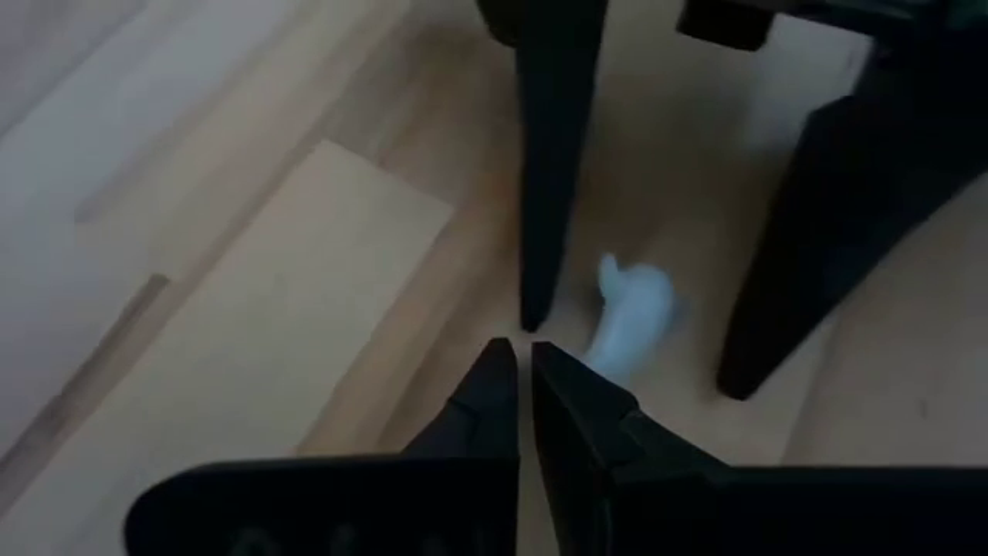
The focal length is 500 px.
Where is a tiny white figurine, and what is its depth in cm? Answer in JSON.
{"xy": [636, 288], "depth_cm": 11.3}
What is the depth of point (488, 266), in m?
0.120
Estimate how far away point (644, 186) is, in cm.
12.8
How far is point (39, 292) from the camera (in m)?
0.114
